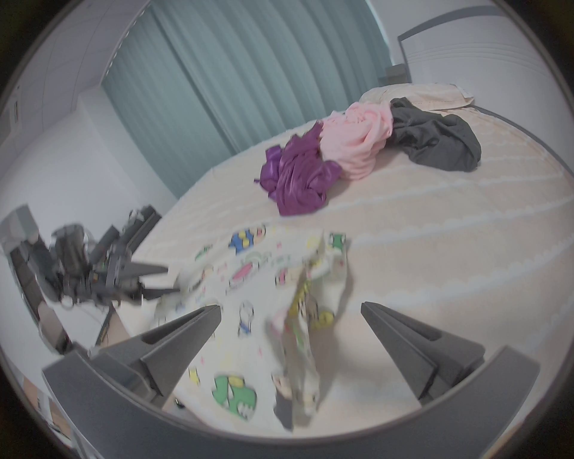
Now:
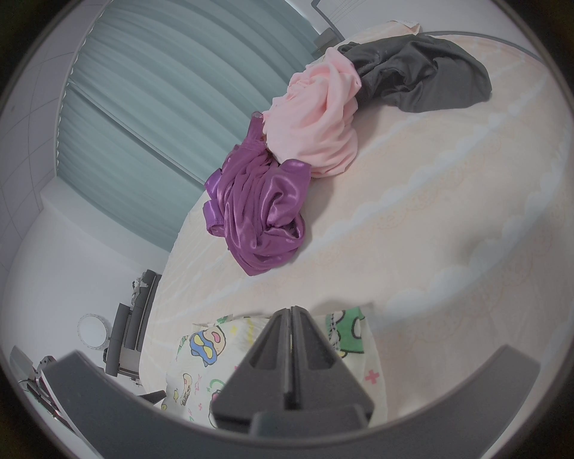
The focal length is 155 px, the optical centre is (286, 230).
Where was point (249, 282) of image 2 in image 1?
[279, 219]
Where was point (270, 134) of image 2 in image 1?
[325, 139]
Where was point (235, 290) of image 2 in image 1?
[264, 223]
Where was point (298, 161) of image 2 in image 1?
[336, 163]
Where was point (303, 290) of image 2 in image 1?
[315, 226]
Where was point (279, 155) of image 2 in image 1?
[325, 154]
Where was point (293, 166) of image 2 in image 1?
[332, 164]
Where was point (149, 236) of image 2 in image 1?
[164, 175]
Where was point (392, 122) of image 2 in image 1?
[399, 163]
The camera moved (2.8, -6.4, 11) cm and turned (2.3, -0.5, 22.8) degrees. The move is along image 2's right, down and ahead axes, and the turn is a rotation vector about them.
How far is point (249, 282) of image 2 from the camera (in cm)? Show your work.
Match in image 1: (279, 219)
Lens distortion: small
Without the rotation = (279, 219) rotated by (-2.3, 0.5, -22.8) degrees = (278, 228)
Shift in y = 228 - 282 = -54 px
Pixels from centre = 228 - 230 = -2 px
Depth = (focal length × move down - pixels from centre × move ahead) / shift = (155 × (-6.4) - (-2) × 11) / (-54) = (-992 - (-22)) / (-54) = -970 / (-54) = 18.0 cm
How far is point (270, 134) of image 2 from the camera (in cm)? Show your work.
Match in image 1: (325, 139)
Lens distortion: too large to triangulate
Depth by eye ≈ 18.3 cm
